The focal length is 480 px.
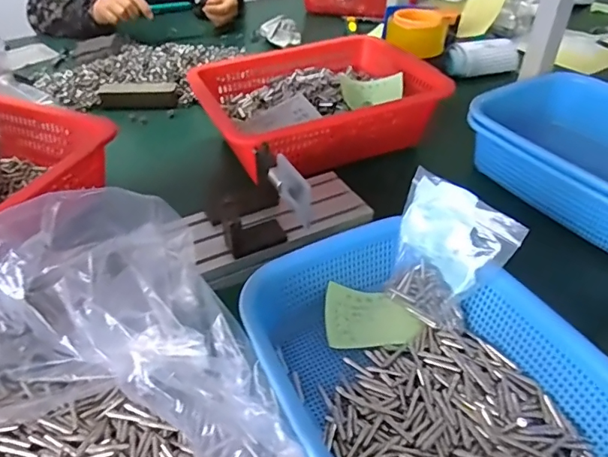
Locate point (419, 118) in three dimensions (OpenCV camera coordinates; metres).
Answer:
(0.148, -0.141, 0.613)

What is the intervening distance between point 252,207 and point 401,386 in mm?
241

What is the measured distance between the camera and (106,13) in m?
0.861

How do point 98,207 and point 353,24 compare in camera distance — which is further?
point 353,24

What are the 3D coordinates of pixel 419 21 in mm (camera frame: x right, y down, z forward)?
(191, -343, 795)

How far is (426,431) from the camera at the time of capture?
0.346 m

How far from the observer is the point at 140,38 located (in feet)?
3.079

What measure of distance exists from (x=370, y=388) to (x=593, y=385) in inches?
6.25

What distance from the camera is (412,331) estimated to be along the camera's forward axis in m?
0.424

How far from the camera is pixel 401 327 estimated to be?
1.406 ft

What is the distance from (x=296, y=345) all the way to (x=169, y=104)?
1.602ft

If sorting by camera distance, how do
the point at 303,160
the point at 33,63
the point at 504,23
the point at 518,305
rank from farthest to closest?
1. the point at 504,23
2. the point at 33,63
3. the point at 303,160
4. the point at 518,305

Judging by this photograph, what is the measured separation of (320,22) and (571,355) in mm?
988

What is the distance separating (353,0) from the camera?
108.0 cm

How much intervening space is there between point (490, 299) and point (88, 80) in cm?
68.6

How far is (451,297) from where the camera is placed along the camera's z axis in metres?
0.412

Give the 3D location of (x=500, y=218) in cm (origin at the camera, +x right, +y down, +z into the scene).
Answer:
(14.9, -0.8, 36.3)

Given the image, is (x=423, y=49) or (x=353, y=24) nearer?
(x=423, y=49)

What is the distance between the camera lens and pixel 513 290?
388mm

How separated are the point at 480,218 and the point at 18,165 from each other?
0.550 metres

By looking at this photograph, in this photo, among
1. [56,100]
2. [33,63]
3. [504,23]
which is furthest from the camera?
[504,23]

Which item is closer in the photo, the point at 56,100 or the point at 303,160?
the point at 303,160

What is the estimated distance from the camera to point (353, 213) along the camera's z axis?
52.4 cm
